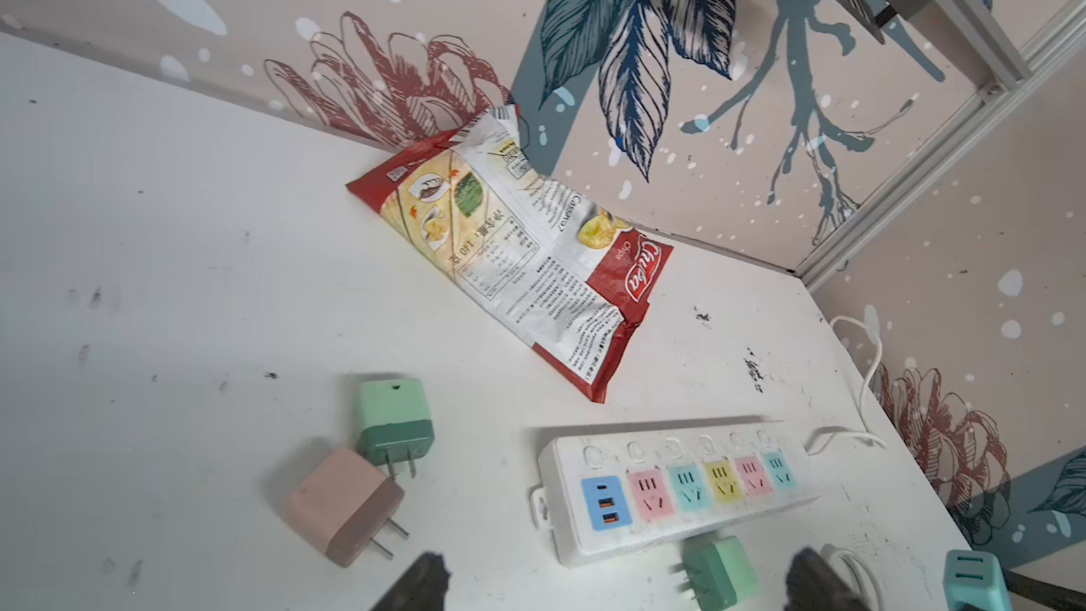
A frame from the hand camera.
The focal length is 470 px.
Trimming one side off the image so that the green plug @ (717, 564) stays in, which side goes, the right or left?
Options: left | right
left
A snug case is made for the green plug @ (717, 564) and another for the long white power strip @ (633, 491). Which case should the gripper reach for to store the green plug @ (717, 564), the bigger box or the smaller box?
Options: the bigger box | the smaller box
the smaller box
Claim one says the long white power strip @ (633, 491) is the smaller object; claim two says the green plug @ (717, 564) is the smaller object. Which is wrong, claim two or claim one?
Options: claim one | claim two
claim one
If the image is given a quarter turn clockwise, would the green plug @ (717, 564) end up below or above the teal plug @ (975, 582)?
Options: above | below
above
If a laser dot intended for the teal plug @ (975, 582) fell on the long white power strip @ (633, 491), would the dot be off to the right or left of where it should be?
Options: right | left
left
